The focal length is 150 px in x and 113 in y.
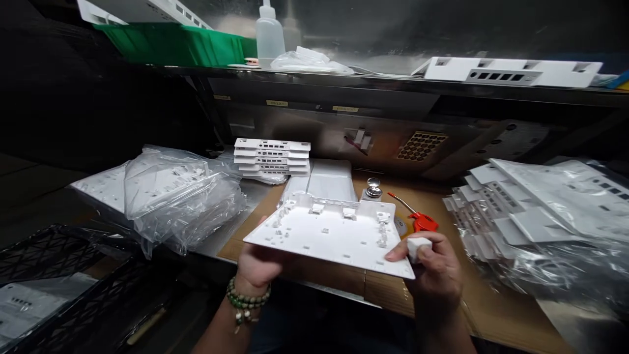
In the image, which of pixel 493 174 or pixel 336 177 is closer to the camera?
pixel 493 174

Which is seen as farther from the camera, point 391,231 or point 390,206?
point 390,206

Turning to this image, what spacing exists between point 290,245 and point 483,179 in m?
0.470

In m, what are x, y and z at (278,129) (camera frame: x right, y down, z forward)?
(-0.135, -0.257, 0.618)

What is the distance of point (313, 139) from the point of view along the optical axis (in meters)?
0.615

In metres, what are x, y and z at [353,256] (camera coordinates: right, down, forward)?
(0.054, 0.137, 0.203)

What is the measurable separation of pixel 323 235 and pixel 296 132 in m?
0.523

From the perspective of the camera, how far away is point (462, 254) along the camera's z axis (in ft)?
1.247

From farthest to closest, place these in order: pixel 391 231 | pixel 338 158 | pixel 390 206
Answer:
pixel 338 158
pixel 390 206
pixel 391 231

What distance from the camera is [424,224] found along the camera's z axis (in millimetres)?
421

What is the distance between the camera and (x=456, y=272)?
186 millimetres

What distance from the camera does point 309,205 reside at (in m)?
0.334

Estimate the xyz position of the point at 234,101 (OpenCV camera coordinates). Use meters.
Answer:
(-0.293, -0.383, 0.578)

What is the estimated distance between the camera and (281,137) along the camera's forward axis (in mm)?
626

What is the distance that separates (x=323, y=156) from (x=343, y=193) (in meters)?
0.240

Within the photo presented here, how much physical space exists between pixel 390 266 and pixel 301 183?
35.9 cm

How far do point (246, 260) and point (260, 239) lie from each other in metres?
0.049

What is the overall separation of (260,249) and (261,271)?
0.121 feet

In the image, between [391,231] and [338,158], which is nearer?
[391,231]

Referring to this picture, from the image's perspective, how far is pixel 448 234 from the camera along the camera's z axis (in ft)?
1.370

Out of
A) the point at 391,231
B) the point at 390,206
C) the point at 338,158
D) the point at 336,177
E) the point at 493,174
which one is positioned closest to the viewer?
the point at 391,231

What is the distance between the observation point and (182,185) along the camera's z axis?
0.300 m

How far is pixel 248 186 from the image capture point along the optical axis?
545 millimetres
